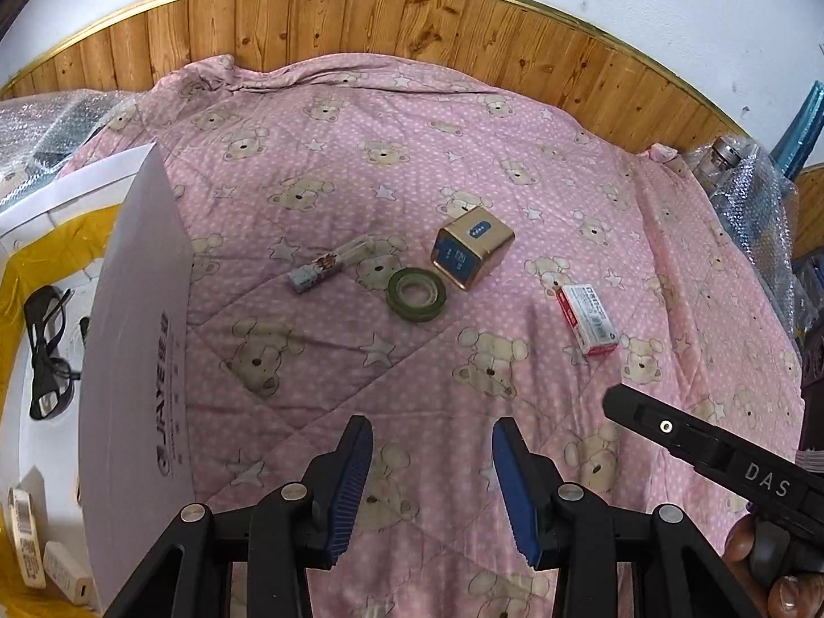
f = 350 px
**11cm of clearance, enough for the green tape roll?**
Yes.

**Nearer to camera: the white open box, or the pink bear-print quilt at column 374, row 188?**
The white open box.

